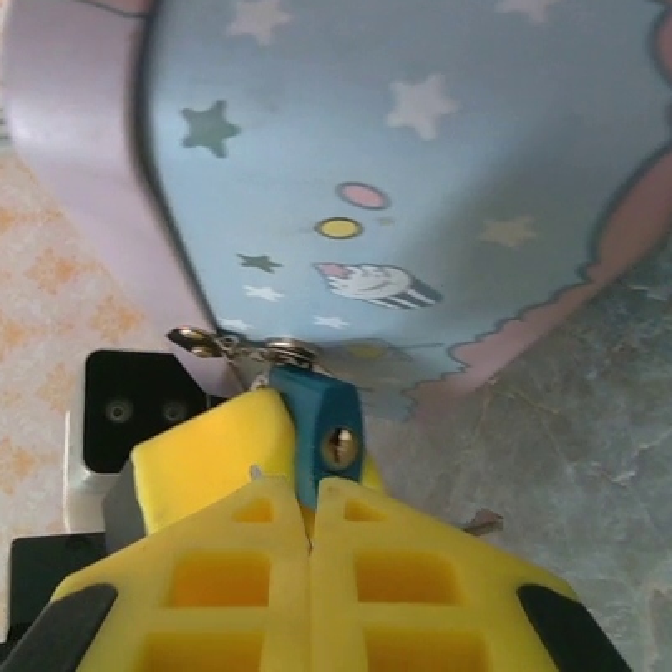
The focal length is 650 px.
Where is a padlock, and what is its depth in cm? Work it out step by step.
Position in the image: (322, 432)
Edges: (296, 438), (362, 422)
Span in the image = √((362 - 296)² + (438 - 422)²) = 68 px
True span ≈ 1.3 cm
Distance from the camera = focal length · true span / span in the image = 650 · 1.3 / 68 = 12.4 cm
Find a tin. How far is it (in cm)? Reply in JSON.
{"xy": [442, 93], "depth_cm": 6.5}
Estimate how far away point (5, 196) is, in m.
0.78
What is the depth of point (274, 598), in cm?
6.2
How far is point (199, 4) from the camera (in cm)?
6.6
